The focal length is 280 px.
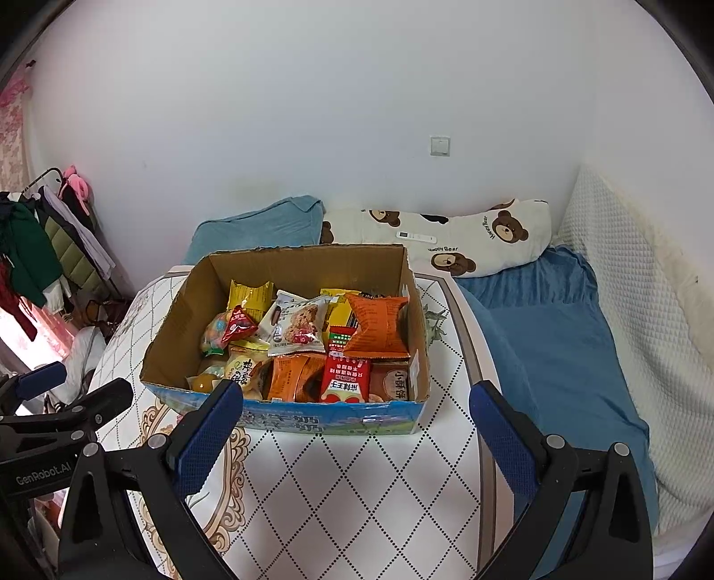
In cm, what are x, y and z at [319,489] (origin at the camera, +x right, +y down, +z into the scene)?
(-4.3, 21.3, 26.0)

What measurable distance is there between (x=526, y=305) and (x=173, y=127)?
163.9cm

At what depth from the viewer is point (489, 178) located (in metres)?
0.986

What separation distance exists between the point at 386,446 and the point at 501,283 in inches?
33.22

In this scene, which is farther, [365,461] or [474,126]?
[474,126]

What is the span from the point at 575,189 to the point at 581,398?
917mm

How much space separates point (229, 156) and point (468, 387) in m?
1.228

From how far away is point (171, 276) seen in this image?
0.527 metres

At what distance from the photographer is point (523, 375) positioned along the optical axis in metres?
0.352

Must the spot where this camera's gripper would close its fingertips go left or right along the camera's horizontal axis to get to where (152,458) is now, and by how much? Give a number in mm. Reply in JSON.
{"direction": "left", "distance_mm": 62}

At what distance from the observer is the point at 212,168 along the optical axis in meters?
1.032

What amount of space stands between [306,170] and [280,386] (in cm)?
99.0

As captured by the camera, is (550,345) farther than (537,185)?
No

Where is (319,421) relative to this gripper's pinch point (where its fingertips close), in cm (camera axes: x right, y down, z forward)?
(-3.9, 8.7, 13.5)

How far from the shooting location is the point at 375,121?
34.91 inches

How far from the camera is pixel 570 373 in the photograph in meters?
0.630

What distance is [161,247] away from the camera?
4.427 feet

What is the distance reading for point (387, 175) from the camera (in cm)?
104.4

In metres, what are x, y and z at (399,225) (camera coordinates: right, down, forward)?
(0.175, -0.316, 1.094)

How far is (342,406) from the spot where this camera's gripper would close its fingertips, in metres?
0.113

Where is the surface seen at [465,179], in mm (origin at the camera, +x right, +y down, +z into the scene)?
(454, -512, 1010)

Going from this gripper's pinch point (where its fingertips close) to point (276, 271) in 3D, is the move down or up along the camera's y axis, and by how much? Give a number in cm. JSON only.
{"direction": "up", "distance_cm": 8.6}

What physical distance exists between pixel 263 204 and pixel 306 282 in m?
0.915

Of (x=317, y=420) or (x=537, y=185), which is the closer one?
(x=317, y=420)

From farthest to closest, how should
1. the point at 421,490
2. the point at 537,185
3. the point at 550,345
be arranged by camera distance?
the point at 537,185, the point at 550,345, the point at 421,490

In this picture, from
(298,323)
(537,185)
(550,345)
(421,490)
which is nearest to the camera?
(421,490)

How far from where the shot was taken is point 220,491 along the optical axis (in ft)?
0.846
